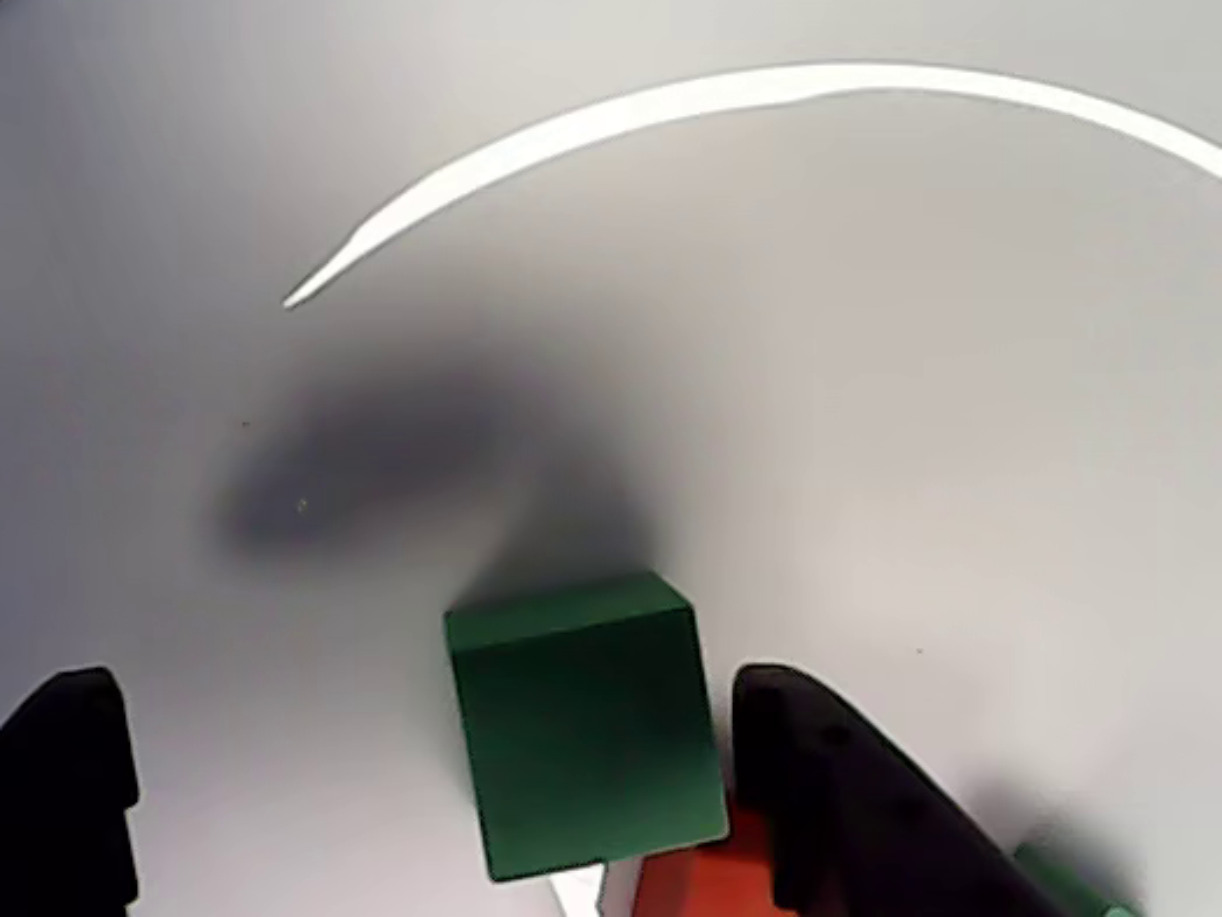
Operator: To move the white plate at pixel (861, 362) toward the middle of the image, do I slide it right or left?
Robot: left
Operator: If the left and right halves of the photo were swapped, would the part of the white plate at pixel (861, 362) end up in the left half?
Robot: yes
